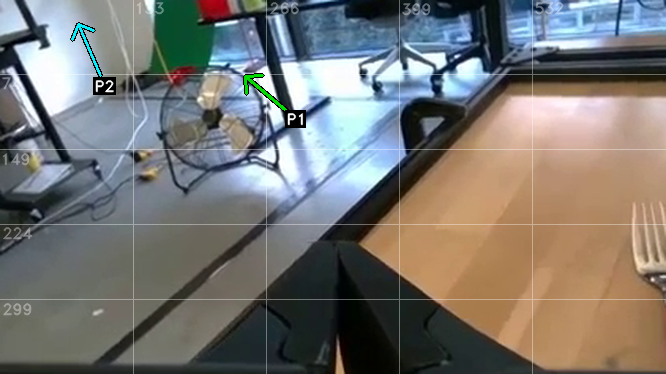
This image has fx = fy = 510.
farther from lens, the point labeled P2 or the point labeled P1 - The point labeled P2
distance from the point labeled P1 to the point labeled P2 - 2.38 m
